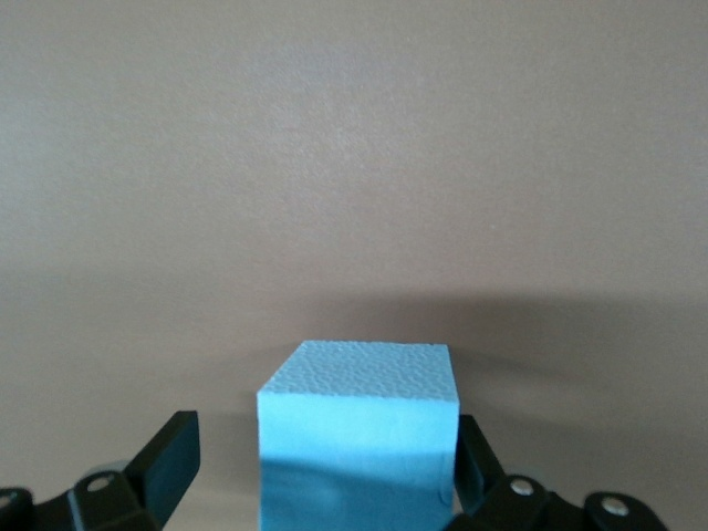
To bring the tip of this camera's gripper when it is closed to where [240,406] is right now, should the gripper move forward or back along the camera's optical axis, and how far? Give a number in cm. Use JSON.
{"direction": "forward", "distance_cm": 2.4}

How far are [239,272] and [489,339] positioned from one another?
10.6cm

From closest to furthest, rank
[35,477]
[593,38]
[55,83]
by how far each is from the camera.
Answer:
[593,38], [55,83], [35,477]

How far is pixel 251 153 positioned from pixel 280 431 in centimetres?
10.8

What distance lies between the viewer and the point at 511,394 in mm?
170

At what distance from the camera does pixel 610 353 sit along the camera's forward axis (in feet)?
0.53

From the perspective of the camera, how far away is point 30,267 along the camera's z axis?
0.19 metres

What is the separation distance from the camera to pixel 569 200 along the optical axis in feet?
0.52

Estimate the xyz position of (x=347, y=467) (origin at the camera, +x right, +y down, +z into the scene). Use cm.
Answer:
(-0.3, 5.9, 12.5)

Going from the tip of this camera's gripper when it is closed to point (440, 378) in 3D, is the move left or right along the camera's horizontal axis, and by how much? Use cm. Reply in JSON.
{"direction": "right", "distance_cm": 3.8}

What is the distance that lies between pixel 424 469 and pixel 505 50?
144 mm

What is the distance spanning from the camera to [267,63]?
16.8 centimetres

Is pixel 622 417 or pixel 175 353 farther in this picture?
pixel 175 353

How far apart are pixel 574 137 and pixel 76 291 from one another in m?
0.22

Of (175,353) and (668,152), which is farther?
(175,353)

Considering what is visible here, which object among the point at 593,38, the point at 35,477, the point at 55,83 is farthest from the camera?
the point at 35,477

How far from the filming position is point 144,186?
181 millimetres

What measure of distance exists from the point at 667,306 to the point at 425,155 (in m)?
0.11

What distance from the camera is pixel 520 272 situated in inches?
6.48

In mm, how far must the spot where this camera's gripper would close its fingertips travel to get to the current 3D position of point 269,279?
62

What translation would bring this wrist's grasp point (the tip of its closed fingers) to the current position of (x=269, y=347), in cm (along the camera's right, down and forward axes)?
(-2.6, -2.5, 1.8)

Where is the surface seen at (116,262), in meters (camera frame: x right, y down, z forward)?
(-0.105, -0.002, 0.187)

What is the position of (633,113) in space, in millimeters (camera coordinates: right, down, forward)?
(100, -56, 153)

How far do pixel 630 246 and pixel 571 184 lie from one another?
0.03 meters

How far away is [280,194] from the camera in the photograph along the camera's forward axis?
17.4cm

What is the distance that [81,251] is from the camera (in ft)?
0.62

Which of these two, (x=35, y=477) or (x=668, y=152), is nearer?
(x=668, y=152)
